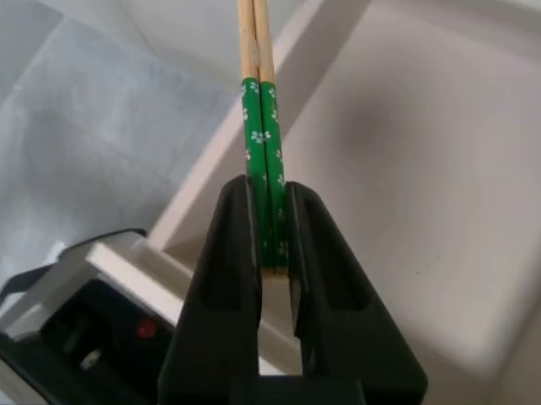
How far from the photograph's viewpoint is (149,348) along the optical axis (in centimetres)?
63.2

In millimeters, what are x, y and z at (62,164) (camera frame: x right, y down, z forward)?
(-532, -98, 964)

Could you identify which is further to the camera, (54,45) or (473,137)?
(54,45)

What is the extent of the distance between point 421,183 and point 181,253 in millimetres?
283

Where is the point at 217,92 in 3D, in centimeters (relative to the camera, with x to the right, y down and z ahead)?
(-12.8, -26.0, 91.9)

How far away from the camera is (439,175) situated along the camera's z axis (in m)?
0.458

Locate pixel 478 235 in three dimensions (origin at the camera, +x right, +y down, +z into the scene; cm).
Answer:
(22.5, 3.7, 44.5)

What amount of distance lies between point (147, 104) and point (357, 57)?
617 millimetres

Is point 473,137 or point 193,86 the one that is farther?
point 193,86

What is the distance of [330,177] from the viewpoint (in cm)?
47.8

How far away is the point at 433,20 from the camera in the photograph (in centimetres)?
46.7

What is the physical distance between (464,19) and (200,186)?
0.353 m

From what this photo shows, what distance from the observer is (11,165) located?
100.0 centimetres

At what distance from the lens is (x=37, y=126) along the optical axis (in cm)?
99.9

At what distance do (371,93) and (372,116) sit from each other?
0.027 meters

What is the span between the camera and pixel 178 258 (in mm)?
360

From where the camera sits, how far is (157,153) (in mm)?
913

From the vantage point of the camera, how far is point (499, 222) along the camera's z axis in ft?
1.450

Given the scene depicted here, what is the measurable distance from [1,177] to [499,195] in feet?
3.682

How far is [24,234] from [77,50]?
1.665 feet
